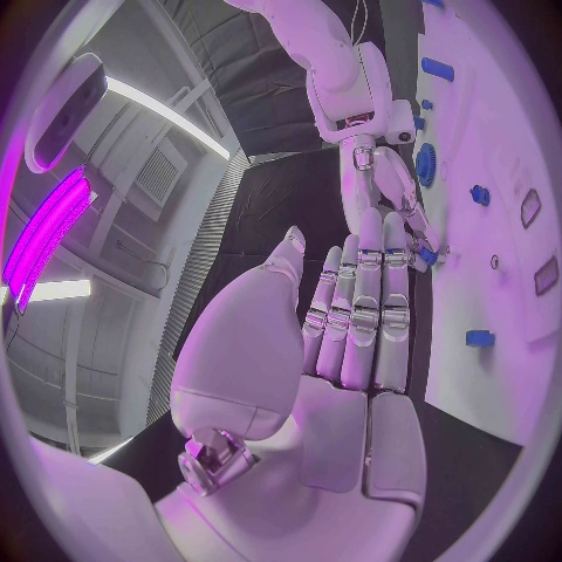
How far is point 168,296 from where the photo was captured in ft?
4.369

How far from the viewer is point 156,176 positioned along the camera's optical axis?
142.5 cm

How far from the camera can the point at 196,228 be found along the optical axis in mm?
1501

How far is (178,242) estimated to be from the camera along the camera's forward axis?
152.1 centimetres

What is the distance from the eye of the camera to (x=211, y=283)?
3.559 ft

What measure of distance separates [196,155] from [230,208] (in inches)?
55.52

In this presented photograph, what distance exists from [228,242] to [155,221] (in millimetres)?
1315

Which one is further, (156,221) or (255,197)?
(156,221)

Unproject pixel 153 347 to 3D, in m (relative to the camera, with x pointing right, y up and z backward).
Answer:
(-1.275, -0.507, -1.194)

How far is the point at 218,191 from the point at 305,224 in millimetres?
1245

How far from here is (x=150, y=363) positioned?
3.773 ft

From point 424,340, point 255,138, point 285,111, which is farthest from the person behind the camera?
point 255,138

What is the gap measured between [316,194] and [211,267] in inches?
34.31

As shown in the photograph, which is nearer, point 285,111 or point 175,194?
point 285,111

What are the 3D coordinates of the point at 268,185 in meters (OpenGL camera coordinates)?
(-0.122, 0.598, -1.137)

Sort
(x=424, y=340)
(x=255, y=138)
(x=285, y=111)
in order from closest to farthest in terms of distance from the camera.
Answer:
(x=424, y=340), (x=285, y=111), (x=255, y=138)

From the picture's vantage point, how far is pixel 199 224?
1512 millimetres

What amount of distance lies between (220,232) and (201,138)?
2.932 ft

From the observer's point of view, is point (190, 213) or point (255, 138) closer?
point (255, 138)

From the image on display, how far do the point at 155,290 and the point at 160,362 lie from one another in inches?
25.20

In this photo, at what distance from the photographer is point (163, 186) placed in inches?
61.01

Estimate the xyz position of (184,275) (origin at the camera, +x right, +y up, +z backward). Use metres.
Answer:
(-0.961, 0.051, -1.350)

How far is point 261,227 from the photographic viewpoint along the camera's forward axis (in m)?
1.035
